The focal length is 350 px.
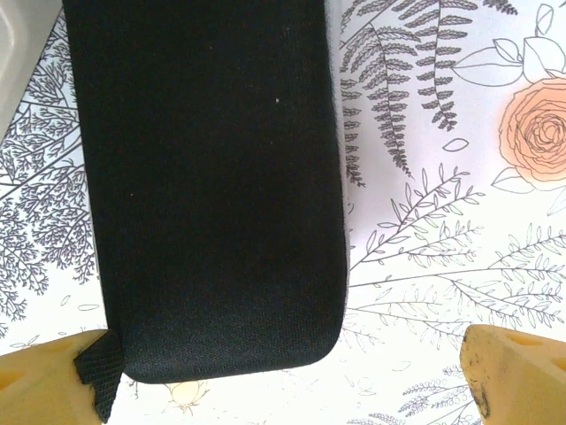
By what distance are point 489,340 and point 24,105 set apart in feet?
0.560

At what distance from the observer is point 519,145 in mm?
128

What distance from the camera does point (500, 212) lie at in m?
0.131

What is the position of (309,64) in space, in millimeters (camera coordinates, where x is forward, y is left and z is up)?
(106, -7, 45)

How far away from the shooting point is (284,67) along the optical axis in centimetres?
10.4

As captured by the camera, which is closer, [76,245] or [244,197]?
[244,197]

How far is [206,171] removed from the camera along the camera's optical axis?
10.4 cm

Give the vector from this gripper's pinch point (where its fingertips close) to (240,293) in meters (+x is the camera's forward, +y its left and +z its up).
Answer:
(0.013, 0.015, 0.011)

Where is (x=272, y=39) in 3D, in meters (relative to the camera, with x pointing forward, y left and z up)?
(0.104, 0.004, 0.052)

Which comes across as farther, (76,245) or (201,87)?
(76,245)

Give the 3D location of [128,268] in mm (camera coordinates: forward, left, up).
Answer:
(104, 47, -17)

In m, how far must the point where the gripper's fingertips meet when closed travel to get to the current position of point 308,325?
0.017

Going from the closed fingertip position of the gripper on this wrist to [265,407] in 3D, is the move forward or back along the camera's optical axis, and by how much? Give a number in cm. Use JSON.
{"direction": "forward", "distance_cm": 5.0}

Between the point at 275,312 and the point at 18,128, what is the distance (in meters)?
0.120

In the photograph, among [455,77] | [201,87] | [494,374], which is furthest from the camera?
[455,77]

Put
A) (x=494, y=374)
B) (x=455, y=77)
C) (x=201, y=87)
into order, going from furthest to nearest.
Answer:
(x=455, y=77), (x=201, y=87), (x=494, y=374)

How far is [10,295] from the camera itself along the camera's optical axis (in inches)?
5.46

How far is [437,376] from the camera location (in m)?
0.140

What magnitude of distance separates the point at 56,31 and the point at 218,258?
10.5 cm

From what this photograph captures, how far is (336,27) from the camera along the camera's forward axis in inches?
4.88

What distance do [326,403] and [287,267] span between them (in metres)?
0.073

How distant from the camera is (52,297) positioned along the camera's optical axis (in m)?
0.139

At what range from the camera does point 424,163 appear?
0.129m

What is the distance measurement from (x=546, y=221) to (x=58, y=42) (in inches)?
7.71

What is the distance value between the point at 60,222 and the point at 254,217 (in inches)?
3.31

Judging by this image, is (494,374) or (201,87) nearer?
(494,374)

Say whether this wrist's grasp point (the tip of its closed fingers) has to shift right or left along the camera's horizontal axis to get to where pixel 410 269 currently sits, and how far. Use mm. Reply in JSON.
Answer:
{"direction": "right", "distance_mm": 48}
